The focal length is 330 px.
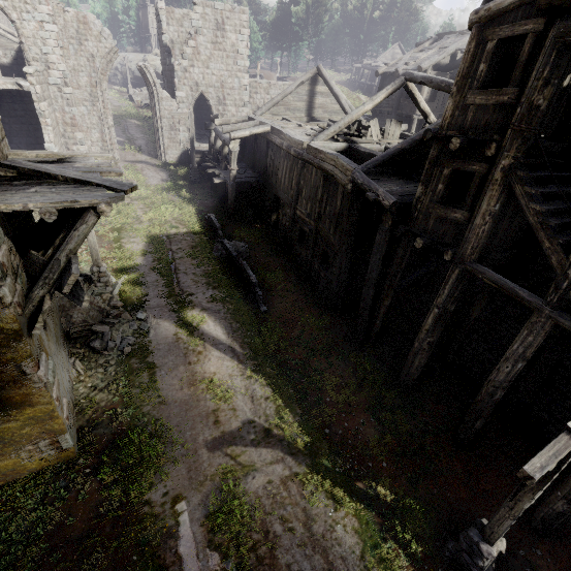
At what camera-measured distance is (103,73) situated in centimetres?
2394

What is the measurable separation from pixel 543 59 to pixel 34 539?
575 inches

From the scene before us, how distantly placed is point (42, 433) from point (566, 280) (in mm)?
12073

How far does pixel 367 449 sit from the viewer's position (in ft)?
30.7

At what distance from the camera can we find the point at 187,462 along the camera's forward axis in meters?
8.58

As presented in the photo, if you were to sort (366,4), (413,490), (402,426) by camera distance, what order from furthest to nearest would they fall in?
(366,4) > (402,426) > (413,490)

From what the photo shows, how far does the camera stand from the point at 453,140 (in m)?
8.50

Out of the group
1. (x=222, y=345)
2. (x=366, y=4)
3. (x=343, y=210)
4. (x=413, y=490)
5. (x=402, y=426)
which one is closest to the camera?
(x=413, y=490)

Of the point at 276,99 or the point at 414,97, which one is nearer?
the point at 414,97

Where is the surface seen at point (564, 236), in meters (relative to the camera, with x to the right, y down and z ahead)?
(5.82, -1.01, 6.84)

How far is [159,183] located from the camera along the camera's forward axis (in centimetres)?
2444

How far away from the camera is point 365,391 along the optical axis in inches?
427

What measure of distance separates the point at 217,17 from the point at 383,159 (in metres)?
22.0

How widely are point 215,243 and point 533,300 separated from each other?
14.9 meters

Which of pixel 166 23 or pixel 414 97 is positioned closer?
pixel 414 97

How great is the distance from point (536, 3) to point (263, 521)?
12.4 meters

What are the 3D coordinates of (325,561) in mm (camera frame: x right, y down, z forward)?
(877, 6004, 7055)

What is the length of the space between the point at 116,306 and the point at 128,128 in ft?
95.8

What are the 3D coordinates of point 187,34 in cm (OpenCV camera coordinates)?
(-857, -2193, 2950)

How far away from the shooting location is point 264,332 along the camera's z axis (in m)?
12.8

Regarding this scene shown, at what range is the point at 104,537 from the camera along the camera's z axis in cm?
722

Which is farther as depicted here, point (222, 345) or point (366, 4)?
point (366, 4)

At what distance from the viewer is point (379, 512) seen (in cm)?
808
